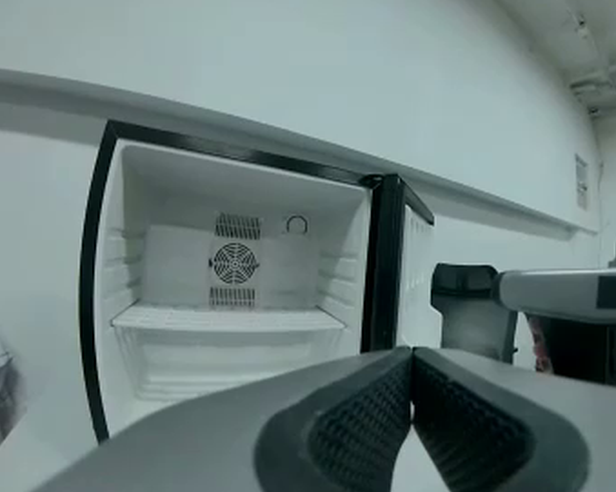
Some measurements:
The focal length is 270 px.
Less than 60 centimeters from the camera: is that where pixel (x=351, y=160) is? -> no
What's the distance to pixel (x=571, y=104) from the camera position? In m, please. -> It's roughly 1.627 meters from the lens.
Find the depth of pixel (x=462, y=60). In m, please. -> I'd say 1.160 meters.
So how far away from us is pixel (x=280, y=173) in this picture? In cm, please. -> 40.6 centimeters.
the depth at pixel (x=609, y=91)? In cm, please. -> About 139.7 centimeters.
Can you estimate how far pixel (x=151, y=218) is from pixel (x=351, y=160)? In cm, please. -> It's about 78.5 centimeters.
